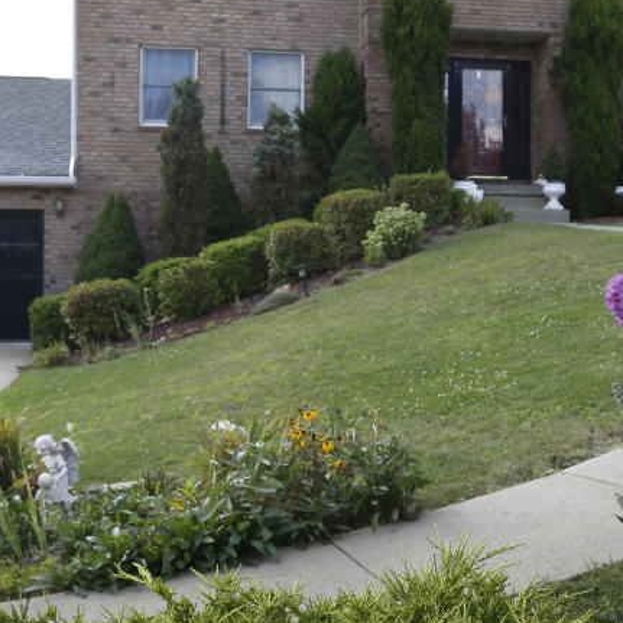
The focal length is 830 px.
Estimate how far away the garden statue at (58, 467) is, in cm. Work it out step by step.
Edges: (48, 434), (52, 506)
Actual span ≈ 33.3 cm
Apparent span = √((52 − 48)² + (506 − 434)²) = 72 px
Depth = focal length × actual span / apparent span = 830 × 33.3 / 72 = 383.9 cm
